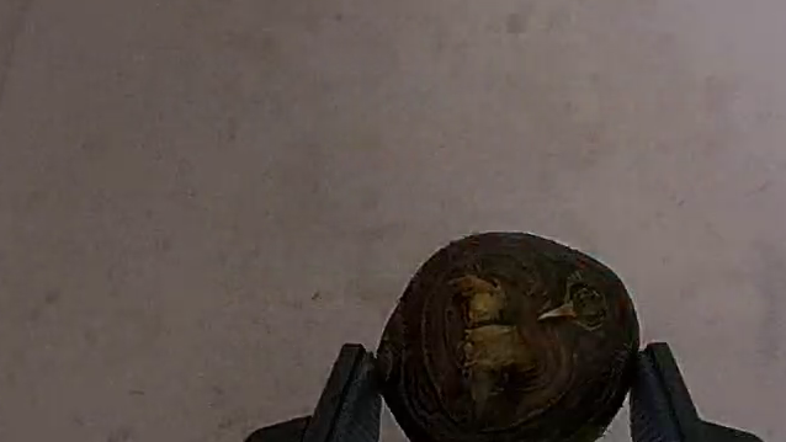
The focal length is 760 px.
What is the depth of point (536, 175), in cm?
20.9
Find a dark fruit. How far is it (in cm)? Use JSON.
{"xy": [509, 358], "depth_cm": 11.0}
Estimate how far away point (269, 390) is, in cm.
18.7
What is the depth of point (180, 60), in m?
0.205
